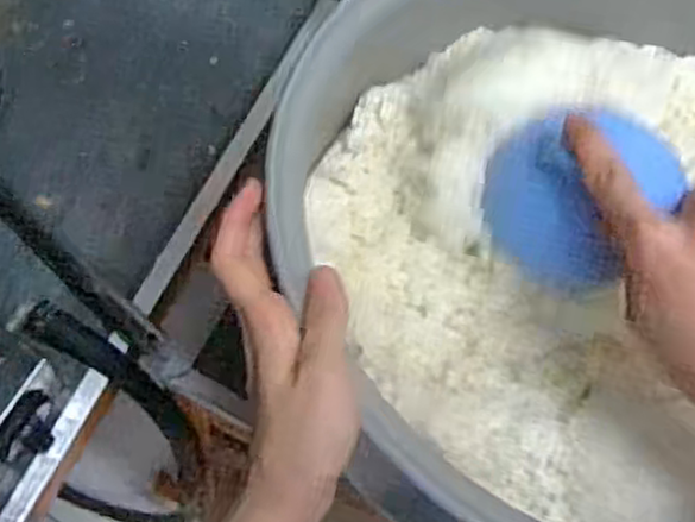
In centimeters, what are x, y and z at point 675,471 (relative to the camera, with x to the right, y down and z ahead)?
(14.4, 9.4, 45.3)

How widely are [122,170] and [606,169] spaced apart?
402mm

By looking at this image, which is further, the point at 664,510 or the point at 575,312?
the point at 575,312

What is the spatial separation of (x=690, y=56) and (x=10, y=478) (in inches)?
20.12

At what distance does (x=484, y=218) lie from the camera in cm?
50.8

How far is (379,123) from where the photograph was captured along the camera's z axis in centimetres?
53.4

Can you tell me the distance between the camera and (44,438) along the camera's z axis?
59.3 centimetres

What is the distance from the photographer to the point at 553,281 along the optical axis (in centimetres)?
51.1

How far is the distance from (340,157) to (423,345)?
0.402 feet

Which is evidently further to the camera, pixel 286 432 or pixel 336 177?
pixel 336 177

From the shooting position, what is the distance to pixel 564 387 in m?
0.482

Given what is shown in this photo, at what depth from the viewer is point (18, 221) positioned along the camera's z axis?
67.3 cm

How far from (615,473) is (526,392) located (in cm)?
5.1

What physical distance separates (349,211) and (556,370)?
135mm

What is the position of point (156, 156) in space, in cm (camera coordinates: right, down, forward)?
(-15.7, -8.6, 70.0)

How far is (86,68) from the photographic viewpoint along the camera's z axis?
0.718 metres

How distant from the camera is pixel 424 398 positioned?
0.458 metres

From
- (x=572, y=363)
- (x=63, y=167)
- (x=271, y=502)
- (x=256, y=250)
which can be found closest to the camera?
(x=271, y=502)

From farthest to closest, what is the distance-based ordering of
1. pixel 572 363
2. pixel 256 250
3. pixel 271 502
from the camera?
pixel 572 363
pixel 256 250
pixel 271 502

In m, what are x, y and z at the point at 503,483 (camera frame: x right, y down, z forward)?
(0.069, 0.104, 0.455)

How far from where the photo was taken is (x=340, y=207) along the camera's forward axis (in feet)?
1.686

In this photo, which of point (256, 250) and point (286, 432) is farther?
point (256, 250)

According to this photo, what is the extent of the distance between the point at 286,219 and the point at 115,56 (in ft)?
1.277
